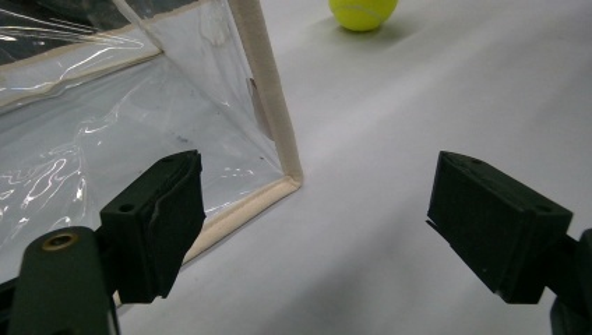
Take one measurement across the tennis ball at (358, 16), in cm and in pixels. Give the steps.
True size: about 5.0 cm
Opposite edges: (334, 16), (388, 16)
Apparent size = 388 - 334 = 54 px
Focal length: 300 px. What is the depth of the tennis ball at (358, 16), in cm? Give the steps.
Depth = focal length * true size / apparent size = 300 * 5.0 / 54 = 27.8 cm
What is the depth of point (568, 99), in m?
0.204
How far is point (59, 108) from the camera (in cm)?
26.2
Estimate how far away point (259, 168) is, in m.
0.187
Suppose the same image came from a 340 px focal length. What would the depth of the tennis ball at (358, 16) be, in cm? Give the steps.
Depth = focal length * true size / apparent size = 340 * 5.0 / 54 = 31.5 cm
